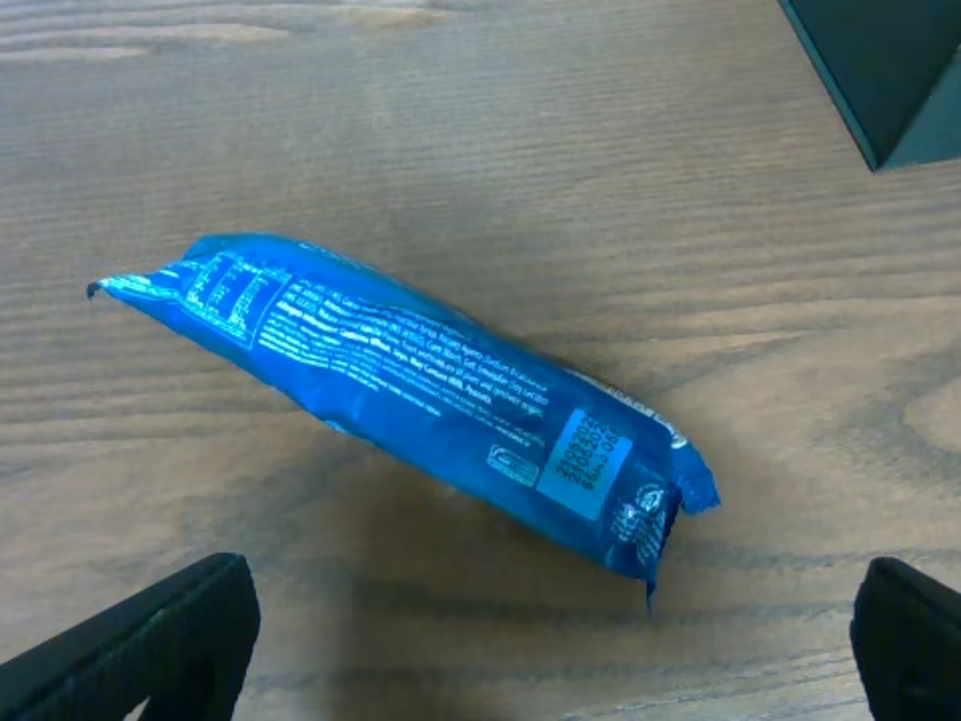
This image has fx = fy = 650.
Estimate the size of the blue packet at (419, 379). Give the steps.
Actual size: about 15.6 cm
Edges: (184, 257), (676, 513)
Apparent size = sqrt((676 - 184)^2 + (513 - 257)^2) = 555 px
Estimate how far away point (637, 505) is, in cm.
15.7
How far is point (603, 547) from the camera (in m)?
0.161
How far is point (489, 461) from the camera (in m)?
0.169
